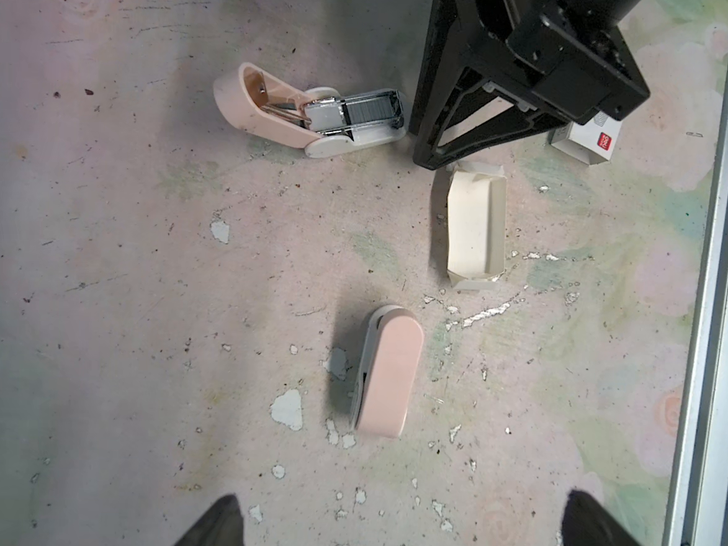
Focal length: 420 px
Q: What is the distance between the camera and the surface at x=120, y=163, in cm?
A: 23.8
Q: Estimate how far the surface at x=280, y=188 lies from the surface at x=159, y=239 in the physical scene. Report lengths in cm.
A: 6.9
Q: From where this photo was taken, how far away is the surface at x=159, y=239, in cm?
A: 23.8
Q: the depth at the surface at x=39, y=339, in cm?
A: 23.2
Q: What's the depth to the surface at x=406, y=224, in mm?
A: 248
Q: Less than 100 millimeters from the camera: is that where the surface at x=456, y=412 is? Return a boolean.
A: False
